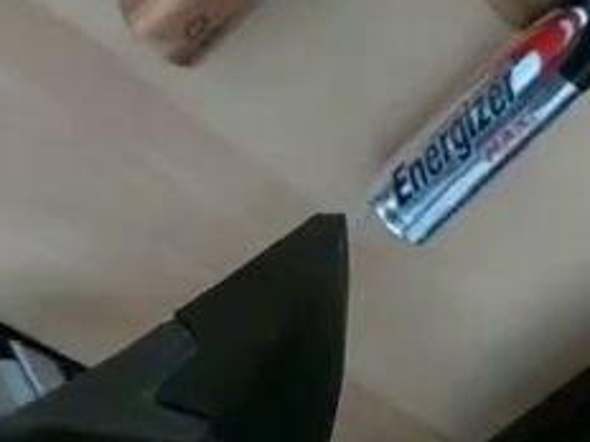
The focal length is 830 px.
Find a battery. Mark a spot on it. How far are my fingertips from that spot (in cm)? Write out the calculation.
Where the fingertips would meet: at (498, 252), depth ≈ 10.9 cm
Battery: at (563, 54), depth ≈ 12.0 cm
Forward = object depth − fingertip depth = 12.0 − 10.9 = 1.1 cm
Right of the fingertips ≈ 1.0 cm
Down from the fingertips ≈ -2.7 cm
Total distance = √(forward² + right² + down²) = √(1.1² + 1.0² + (-2.7)²) = 3.1 cm
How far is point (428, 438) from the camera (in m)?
0.172
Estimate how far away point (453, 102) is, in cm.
13.1
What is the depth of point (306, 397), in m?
0.080
